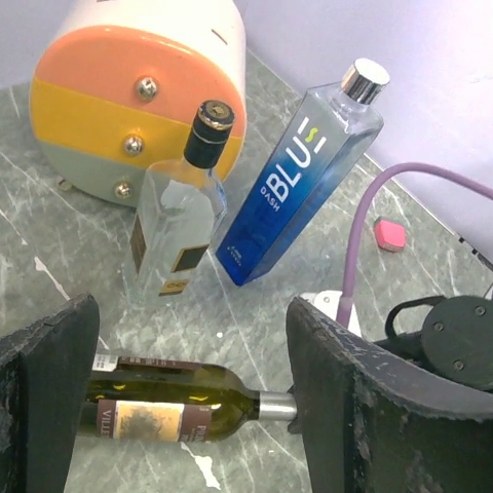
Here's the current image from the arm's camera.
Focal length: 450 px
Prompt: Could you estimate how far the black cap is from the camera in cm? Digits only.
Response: 32.1

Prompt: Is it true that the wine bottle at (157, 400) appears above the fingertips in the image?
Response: no

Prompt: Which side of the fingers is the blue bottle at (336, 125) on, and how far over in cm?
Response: right: 11.2

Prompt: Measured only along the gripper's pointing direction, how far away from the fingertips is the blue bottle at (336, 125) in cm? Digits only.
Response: 23.9

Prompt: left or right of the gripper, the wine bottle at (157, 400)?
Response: left

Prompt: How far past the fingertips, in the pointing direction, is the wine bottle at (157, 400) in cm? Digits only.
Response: 5.7

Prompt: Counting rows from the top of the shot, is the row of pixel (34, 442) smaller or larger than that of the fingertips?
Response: larger

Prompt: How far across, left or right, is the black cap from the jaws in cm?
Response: right: 0.8

